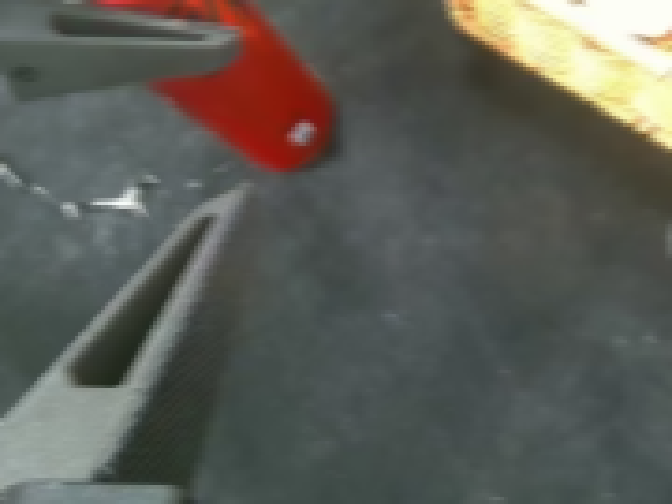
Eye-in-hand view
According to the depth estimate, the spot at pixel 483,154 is 28 centimetres from the camera.
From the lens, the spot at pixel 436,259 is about 28 centimetres away.
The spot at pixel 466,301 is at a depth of 27 centimetres.
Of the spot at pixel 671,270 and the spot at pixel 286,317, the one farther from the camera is the spot at pixel 286,317.
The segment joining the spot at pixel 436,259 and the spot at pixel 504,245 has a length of 3 centimetres.
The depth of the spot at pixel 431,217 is 28 centimetres.
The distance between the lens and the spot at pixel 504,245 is 26 centimetres.
